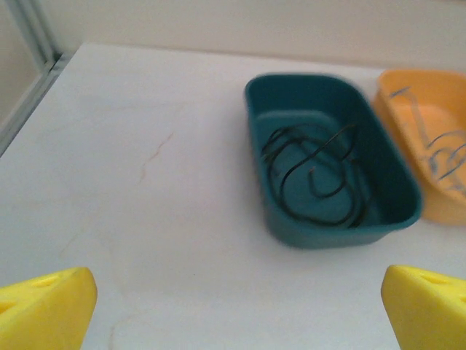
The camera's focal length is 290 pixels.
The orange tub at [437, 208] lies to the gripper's right.
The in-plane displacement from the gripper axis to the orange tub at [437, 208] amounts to 22.4 cm to the right and 9.8 cm down.
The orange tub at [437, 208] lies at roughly 31.5 cm from the camera.
